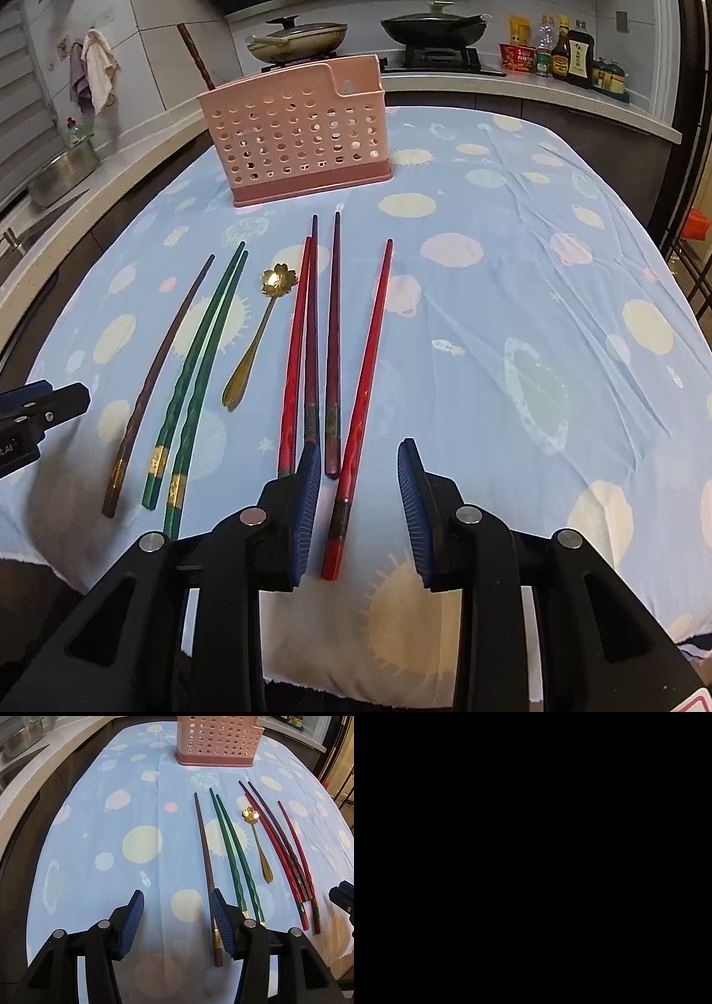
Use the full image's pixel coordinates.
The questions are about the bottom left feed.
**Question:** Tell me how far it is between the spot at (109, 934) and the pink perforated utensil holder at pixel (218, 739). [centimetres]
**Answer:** 34.1 centimetres

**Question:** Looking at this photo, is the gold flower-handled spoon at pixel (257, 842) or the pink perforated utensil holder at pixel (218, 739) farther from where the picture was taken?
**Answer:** the pink perforated utensil holder

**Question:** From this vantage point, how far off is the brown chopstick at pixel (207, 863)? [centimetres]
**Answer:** 18.8 centimetres

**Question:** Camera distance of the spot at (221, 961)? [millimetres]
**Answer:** 135 millimetres

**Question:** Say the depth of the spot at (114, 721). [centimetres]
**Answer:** 54.2 centimetres

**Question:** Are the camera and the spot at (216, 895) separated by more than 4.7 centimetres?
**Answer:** yes

